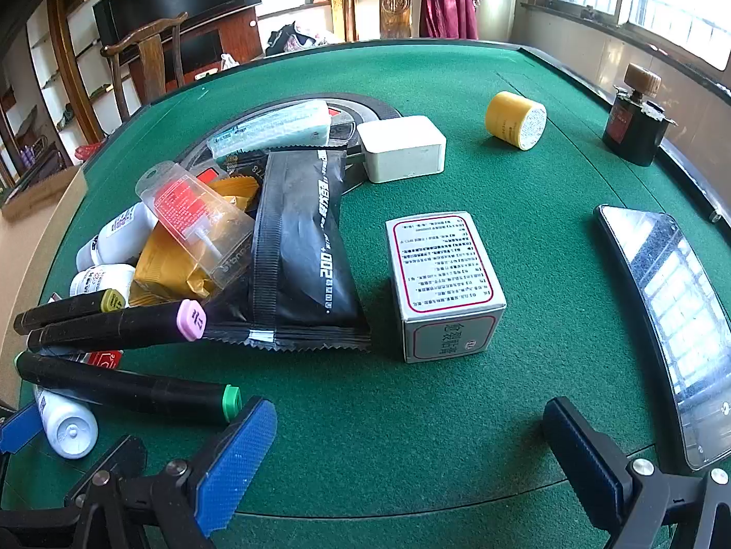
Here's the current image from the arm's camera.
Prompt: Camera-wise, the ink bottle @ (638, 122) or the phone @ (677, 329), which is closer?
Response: phone

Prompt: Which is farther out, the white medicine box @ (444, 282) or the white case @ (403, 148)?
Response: white case

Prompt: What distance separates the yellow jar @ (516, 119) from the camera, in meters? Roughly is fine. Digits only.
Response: 0.19

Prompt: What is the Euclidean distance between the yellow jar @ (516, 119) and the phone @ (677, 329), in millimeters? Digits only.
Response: 169

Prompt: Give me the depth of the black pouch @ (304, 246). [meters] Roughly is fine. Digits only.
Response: 0.12

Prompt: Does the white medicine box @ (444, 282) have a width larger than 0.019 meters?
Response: Yes

